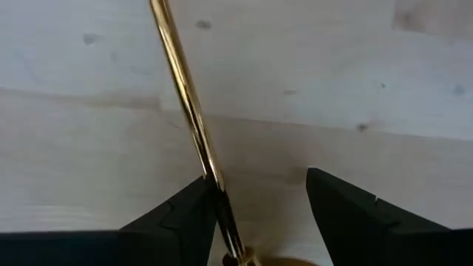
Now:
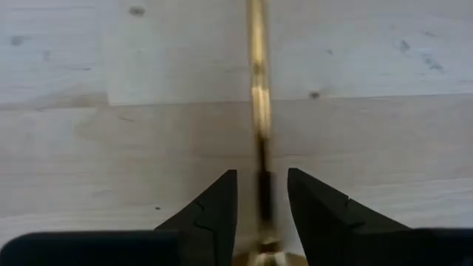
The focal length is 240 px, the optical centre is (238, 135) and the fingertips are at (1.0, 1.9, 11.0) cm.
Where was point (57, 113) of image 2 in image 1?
[110, 111]
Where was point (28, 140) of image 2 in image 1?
[78, 132]
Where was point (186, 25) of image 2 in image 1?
[247, 44]
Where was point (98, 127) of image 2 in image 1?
[145, 129]
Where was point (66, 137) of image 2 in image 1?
[114, 135]
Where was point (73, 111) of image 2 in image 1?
[126, 111]
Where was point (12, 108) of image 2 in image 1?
[71, 100]
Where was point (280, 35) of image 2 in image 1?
[336, 65]
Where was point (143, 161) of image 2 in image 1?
[181, 169]
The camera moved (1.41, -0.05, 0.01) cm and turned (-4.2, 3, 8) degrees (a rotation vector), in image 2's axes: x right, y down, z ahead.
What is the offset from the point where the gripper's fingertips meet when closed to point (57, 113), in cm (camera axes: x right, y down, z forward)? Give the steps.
Same point in image 1: (110, 111)
Lens distortion: small
With the camera's turn undone = (110, 111) rotated by (4.2, -3, -8) degrees = (89, 112)
Parallax in x = 89 − 57 = 32 px
Pixels from centre = 89 − 238 = -149 px
Depth = (focal length × move right − pixels from centre × move ahead) / parallax = (240 × 1.41 − (-149) × 0.01) / 32 = (338.4 − (-1.49)) / 32 = 339.89 / 32 = 10.6 cm
Right of the camera = (x − centre x) × depth / focal length = (57 − 238) × 10.6 / 240 = -8.0 cm
Down from the camera = (y − centre y) × depth / focal length = (113 − 135) × 10.6 / 240 = -1.0 cm
Offset = (right, down, depth) − fingertips = (-8.0, -1.0, 10.6) − (1.0, 1.9, 11.0) = (-9.0, -2.9, -0.4) cm
Would the fingertips close on that exact spot? no
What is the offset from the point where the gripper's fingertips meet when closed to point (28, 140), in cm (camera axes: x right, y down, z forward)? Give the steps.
Same point in image 1: (78, 132)
Lens distortion: small
With the camera's turn undone = (78, 132) rotated by (4.2, -3, -8) degrees = (59, 138)
Parallax in x = 59 − 28 = 31 px
Pixels from centre = 59 − 238 = -179 px
Depth = (focal length × move right − pixels from centre × move ahead) / parallax = (240 × 1.41 − (-179) × 0.01) / 31 = (338.4 − (-1.79)) / 31 = 340.19 / 31 = 11.0 cm
Right of the camera ≈ -9.8 cm
Down from the camera ≈ 0.2 cm
Offset = (right, down, depth) − fingertips = (-9.8, 0.2, 11.0) − (1.0, 1.9, 11.0) = (-10.8, -1.7, 0.0) cm
Would the fingertips close on that exact spot? no
